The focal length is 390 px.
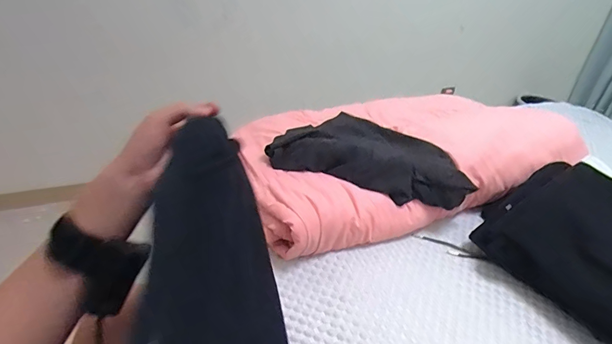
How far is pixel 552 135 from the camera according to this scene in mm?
919

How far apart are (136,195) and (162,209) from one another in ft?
0.089

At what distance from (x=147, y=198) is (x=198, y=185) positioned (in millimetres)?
51

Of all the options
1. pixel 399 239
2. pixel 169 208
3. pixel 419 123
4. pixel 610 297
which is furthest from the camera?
pixel 419 123

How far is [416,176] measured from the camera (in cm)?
81.6

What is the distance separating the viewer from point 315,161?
0.893 meters

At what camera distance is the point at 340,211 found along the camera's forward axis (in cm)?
79.0

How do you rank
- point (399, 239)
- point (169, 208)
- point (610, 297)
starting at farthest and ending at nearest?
1. point (399, 239)
2. point (610, 297)
3. point (169, 208)

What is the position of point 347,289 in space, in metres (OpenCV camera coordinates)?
(0.080, 0.224, 0.734)

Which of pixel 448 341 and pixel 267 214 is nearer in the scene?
pixel 448 341

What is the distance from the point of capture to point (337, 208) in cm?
79.4

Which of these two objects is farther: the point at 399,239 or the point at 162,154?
the point at 399,239

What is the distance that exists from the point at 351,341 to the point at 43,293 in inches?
18.36

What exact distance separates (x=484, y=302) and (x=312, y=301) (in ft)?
1.056

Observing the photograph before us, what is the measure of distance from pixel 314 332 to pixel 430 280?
25.5cm

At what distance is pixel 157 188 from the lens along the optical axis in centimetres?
38.3

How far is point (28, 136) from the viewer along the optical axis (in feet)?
2.213

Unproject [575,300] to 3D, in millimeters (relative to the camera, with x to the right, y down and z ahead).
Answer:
(464, 222, 665)

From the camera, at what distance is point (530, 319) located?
2.282 feet

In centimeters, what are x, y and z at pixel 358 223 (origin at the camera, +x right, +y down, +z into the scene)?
(10.8, 10.5, 78.9)

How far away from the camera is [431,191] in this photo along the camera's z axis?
0.822 metres

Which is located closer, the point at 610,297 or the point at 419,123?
the point at 610,297

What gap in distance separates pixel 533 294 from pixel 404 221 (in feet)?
0.903
